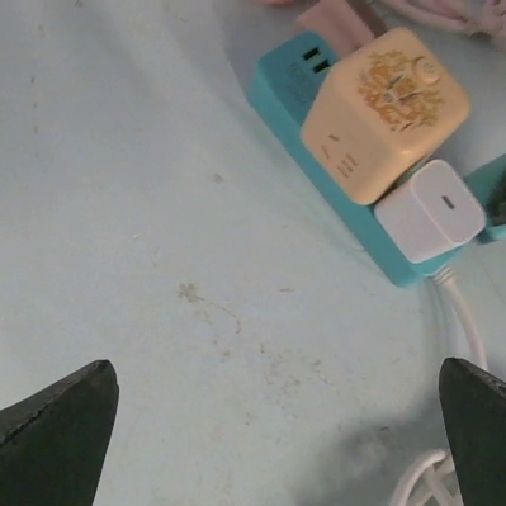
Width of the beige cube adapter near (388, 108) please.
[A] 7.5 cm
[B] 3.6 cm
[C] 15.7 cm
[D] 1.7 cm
A
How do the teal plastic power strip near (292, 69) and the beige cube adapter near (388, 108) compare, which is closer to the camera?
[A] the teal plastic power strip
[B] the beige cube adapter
B
